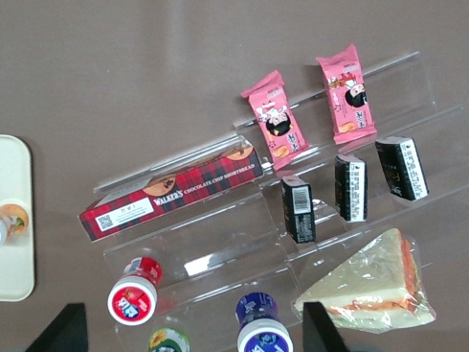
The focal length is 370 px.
<question>Nudging the sandwich so it sits nearer the image's vertical centre line means moving it which way, right or left?
A. right
B. left</question>
<answer>B</answer>
<question>Mirror this picture across its vertical midline: is the sandwich now right or left of centre?
A. right
B. left</question>
<answer>B</answer>
